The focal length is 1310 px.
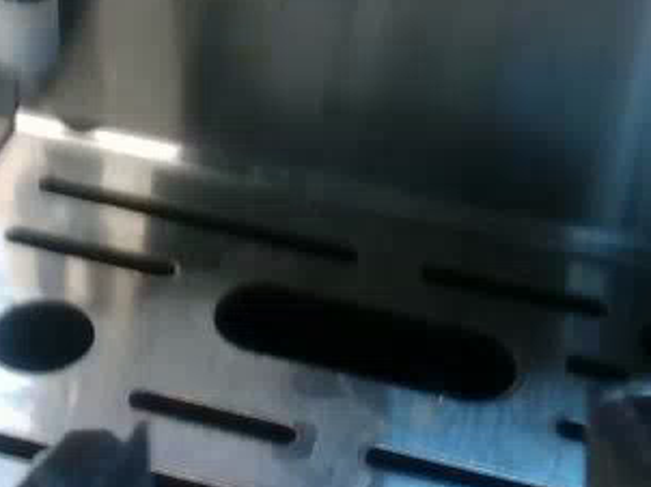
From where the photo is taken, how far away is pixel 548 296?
9.95 inches

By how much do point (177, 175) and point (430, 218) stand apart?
5.3 cm

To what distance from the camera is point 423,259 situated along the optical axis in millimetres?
258

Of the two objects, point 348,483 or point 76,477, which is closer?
point 76,477

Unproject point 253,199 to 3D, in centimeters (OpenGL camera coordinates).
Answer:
(-1.5, 0.9, -26.8)

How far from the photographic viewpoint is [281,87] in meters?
0.26

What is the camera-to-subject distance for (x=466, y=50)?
24.5 centimetres

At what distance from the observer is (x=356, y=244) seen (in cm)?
26.0

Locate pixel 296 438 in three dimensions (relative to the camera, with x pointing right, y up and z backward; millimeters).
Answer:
(-5, -33, -222)

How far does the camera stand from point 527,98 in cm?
24.8

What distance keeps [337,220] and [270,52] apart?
36 mm

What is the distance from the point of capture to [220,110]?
0.27 meters

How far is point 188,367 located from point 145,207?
45 millimetres

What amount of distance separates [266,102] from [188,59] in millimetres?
18

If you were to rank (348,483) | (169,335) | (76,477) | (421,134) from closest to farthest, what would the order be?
(76,477) < (348,483) < (169,335) < (421,134)

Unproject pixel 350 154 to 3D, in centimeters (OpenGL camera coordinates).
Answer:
(0.5, 1.8, -26.6)

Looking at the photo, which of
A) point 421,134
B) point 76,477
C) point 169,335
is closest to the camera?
point 76,477

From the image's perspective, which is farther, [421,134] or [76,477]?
[421,134]

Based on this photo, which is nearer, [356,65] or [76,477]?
[76,477]

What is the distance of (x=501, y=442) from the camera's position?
224 millimetres

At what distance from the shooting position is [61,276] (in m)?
0.25

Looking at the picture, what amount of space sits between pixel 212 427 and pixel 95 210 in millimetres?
61

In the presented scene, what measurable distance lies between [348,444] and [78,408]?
0.05 meters
